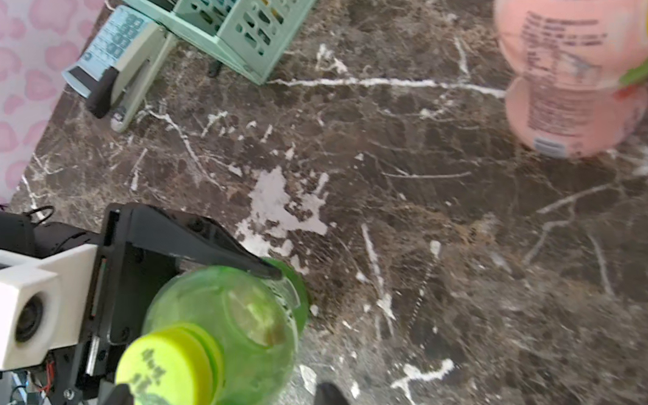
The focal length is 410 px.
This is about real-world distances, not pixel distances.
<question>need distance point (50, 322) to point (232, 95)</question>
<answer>They're about 35.2 cm apart.</answer>
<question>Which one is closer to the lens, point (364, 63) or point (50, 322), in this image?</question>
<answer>Point (50, 322), it seems.</answer>
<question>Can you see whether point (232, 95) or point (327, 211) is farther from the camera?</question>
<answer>Point (232, 95) is further away.</answer>
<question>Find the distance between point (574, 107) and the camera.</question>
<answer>About 26.0 cm.</answer>
